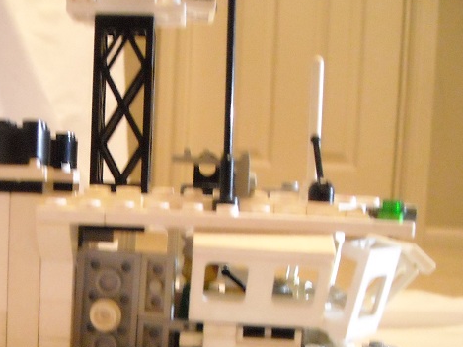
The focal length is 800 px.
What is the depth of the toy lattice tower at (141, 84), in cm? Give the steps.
Edges: (121, 15), (115, 189)
True size ≈ 4.9 cm
Apparent size = sqrt((121 - 115)^2 + (189 - 15)^2) = 174 px
Distance from the camera = focal length * true size / apparent size = 800 * 4.9 / 174 = 22.5 cm
